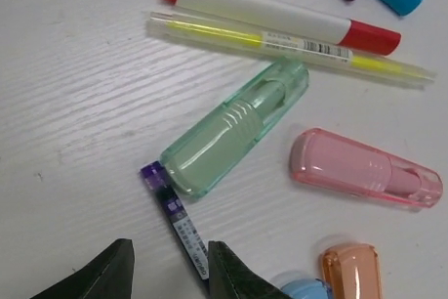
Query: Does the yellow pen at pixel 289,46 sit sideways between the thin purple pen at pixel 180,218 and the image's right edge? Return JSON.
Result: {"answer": "yes"}
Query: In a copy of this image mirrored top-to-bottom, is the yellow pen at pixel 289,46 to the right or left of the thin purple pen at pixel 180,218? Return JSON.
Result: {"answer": "right"}
